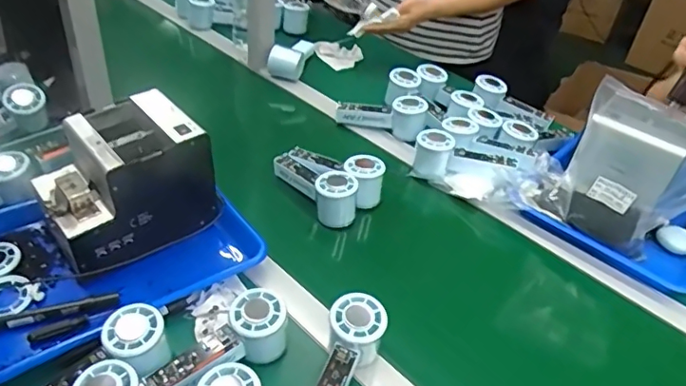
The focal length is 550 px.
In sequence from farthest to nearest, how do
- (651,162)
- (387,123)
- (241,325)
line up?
(387,123)
(651,162)
(241,325)

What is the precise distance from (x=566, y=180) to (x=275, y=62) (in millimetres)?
577

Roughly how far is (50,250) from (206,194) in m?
0.200

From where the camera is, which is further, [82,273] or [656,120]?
[656,120]

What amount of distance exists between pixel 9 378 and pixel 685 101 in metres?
0.892

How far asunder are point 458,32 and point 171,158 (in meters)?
0.820

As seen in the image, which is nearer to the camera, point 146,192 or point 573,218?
point 146,192

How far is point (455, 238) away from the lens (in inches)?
36.46

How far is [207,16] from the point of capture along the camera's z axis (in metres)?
1.256

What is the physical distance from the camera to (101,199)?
0.635 meters

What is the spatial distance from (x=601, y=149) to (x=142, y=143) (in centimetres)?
59.1

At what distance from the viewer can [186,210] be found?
66.1 cm

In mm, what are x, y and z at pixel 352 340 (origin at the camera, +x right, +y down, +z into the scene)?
(9, 146, 541)

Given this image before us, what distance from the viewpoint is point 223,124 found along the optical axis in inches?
49.40

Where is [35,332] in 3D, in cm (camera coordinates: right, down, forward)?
(-32.2, 14.6, 55.9)

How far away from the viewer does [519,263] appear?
92.5 cm

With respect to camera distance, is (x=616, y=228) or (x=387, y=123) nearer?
(x=616, y=228)

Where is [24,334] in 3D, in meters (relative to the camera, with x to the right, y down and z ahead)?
(-0.335, 0.148, 0.560)

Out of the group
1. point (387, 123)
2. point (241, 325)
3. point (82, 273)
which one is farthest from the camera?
point (387, 123)

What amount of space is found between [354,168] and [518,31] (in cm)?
98.2

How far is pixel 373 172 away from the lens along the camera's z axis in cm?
77.4

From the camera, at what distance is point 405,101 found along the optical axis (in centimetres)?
92.9

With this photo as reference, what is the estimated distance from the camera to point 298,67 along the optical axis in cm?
106.4
